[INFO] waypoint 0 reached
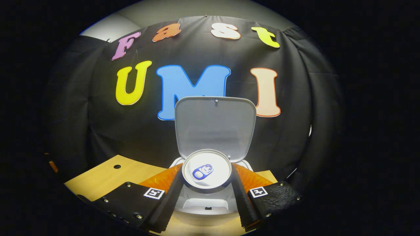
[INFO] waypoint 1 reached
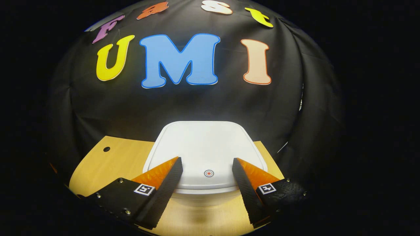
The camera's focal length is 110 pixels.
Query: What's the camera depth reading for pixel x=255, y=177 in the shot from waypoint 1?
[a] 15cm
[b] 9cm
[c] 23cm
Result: [b] 9cm
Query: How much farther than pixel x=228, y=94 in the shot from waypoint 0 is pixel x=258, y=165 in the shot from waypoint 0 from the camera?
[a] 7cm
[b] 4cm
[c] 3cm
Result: [a] 7cm
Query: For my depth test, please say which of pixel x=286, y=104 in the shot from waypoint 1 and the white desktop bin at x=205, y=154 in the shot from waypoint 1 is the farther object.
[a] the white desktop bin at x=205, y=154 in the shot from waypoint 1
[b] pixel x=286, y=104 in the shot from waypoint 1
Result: [b] pixel x=286, y=104 in the shot from waypoint 1
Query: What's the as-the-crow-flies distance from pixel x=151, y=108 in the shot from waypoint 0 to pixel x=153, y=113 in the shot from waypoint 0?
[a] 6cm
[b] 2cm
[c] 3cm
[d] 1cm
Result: [c] 3cm
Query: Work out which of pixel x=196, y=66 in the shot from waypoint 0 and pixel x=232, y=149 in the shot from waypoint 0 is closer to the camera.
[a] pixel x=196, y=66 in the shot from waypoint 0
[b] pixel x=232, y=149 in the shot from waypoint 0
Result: [b] pixel x=232, y=149 in the shot from waypoint 0
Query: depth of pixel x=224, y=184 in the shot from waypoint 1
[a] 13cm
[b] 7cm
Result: [a] 13cm
